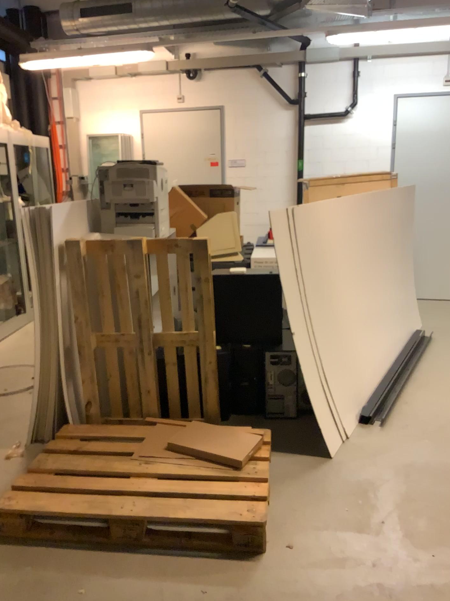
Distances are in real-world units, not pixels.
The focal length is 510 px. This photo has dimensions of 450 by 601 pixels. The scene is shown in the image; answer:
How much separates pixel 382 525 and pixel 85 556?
1.29 m

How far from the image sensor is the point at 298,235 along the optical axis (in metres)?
3.00

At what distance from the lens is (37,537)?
227cm

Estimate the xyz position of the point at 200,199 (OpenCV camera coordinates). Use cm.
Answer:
(-23, -94, 475)

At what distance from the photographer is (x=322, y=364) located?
3082mm

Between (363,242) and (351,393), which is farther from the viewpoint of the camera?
(363,242)

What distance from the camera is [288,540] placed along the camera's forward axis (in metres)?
2.22

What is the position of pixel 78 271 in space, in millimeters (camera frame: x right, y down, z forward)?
(-856, -170, 2987)

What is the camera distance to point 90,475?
2465 mm

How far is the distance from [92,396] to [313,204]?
1.81 meters

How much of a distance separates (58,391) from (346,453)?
1706mm

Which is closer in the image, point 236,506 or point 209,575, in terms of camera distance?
point 209,575

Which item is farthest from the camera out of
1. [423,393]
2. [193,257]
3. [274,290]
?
[423,393]

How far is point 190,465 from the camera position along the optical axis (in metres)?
2.50

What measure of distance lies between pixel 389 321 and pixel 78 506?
301 centimetres

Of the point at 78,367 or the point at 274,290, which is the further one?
the point at 274,290

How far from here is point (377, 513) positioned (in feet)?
7.78

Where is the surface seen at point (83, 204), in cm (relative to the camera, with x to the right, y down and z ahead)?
(-93, -63, 334)

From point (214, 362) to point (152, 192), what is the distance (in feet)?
3.97

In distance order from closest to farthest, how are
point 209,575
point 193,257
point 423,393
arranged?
1. point 209,575
2. point 193,257
3. point 423,393

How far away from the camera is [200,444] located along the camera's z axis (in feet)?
8.74

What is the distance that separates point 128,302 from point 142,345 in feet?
0.89

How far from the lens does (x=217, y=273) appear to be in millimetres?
3330
